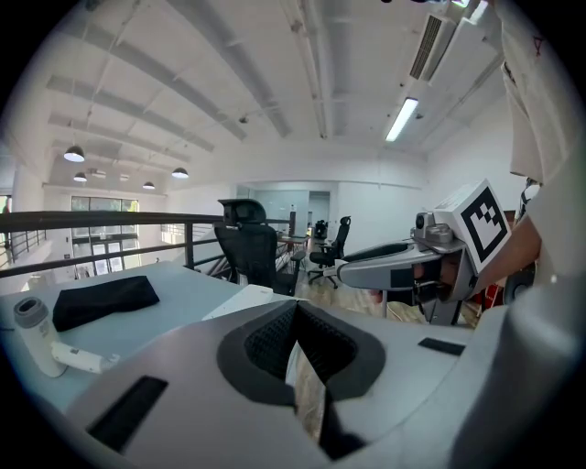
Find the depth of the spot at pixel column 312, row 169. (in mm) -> around 3575 mm
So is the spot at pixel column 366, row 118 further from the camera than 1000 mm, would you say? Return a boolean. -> true
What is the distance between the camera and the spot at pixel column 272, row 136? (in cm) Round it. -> around 381 cm
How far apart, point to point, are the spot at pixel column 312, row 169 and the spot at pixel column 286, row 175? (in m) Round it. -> around 0.77 m
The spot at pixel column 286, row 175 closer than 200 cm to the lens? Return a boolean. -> false
